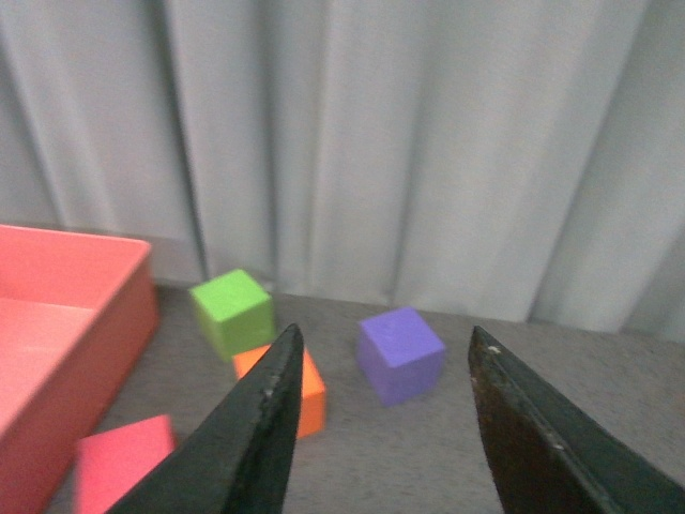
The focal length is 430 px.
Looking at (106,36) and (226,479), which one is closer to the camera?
(226,479)

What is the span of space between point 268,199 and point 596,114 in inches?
13.25

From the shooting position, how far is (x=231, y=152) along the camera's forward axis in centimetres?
44.1

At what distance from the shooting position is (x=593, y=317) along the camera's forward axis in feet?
1.669

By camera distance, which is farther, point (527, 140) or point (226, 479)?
point (527, 140)

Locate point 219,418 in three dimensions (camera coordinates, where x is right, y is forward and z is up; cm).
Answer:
(-2.0, 7.0, -2.5)

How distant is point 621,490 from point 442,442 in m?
0.360

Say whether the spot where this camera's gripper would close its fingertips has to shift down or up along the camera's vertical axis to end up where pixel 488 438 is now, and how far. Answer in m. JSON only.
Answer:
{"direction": "down", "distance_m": 0.018}

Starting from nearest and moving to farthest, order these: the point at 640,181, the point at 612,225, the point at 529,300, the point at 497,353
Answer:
the point at 497,353 < the point at 640,181 < the point at 612,225 < the point at 529,300

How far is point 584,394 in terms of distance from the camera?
1.458 ft

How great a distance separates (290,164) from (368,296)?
18.6 cm

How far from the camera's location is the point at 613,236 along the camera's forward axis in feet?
1.478

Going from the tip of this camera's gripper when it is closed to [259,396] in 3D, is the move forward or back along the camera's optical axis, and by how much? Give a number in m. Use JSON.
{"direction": "back", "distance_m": 0.028}

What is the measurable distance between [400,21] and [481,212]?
19.8 centimetres

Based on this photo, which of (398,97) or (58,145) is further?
(58,145)

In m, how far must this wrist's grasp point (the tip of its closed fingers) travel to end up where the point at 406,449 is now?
0.319

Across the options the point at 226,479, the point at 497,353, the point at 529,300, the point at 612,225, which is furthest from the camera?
the point at 529,300

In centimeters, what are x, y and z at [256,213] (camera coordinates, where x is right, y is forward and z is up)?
(-9.7, 48.6, 5.6)

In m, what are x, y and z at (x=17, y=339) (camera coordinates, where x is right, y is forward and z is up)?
(-0.341, 0.445, -0.080)

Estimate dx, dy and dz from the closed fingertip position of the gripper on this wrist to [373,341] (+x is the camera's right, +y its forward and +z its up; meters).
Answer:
(0.019, 0.301, -0.055)

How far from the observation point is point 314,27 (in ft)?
1.276

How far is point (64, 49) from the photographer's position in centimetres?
40.3

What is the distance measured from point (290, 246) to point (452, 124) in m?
0.231

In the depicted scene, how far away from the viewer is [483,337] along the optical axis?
0.307ft

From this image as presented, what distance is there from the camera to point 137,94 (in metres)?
0.422

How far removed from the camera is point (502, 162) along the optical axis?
410 millimetres

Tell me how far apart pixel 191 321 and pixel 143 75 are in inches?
10.34
